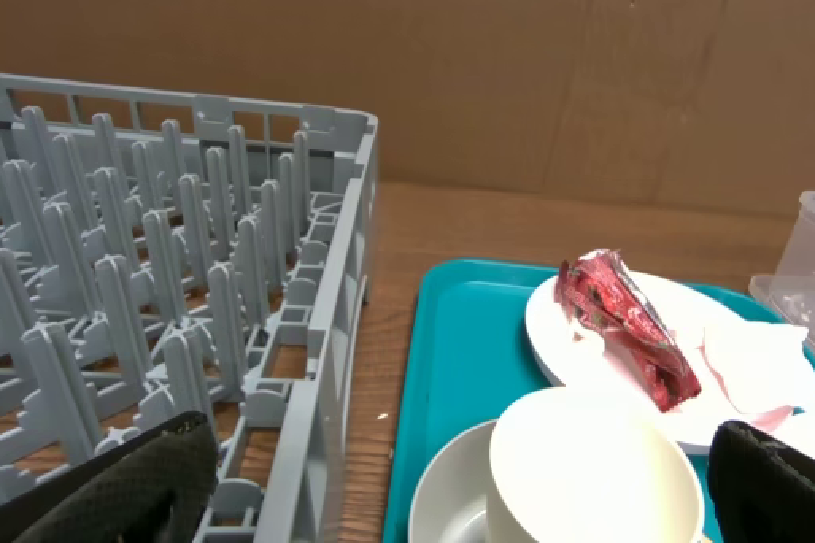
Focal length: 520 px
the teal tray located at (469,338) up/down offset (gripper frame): down: 0.15 m
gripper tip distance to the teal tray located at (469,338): 0.28 m
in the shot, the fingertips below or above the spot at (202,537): above
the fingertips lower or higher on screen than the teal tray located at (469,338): lower
